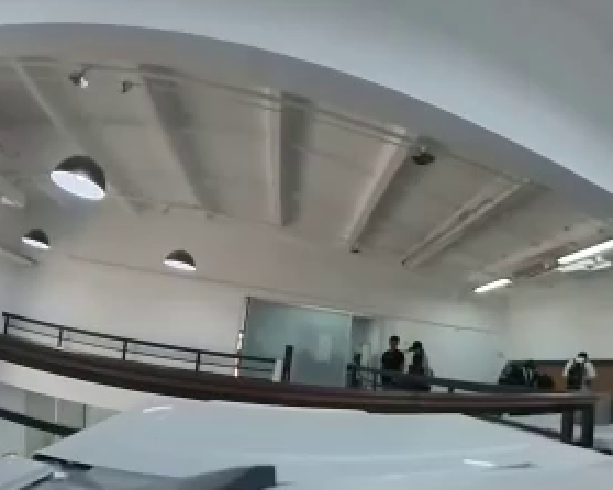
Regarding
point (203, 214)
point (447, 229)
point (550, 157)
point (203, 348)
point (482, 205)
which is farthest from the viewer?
point (203, 214)

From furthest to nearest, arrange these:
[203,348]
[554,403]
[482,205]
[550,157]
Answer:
[203,348]
[482,205]
[550,157]
[554,403]

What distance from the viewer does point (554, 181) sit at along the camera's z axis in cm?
142.1

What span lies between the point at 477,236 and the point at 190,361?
4615mm

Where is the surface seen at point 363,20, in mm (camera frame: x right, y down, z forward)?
(173, -1020, 1431)

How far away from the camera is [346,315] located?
5.530 metres

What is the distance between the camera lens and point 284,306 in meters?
5.556

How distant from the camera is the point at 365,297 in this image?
18.089 feet

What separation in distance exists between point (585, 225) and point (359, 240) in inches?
140.02

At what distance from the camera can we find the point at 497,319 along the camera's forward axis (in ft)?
14.998

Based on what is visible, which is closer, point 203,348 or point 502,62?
point 502,62

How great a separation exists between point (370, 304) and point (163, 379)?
186.84 inches

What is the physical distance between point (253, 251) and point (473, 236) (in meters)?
3.428

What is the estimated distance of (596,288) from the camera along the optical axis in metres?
3.458

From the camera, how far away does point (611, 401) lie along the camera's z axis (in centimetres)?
133.1

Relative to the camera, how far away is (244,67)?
1413mm

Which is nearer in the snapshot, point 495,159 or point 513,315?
point 495,159

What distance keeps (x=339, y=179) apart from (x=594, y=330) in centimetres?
418.5

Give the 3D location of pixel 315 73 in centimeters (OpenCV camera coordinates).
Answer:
(-0.3, -68.4, 135.4)

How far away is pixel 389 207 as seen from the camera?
4.653 metres

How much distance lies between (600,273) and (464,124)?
4.183 m

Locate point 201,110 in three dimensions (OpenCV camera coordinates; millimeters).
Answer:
(-1200, -1438, 3860)

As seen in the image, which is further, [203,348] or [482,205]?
[203,348]
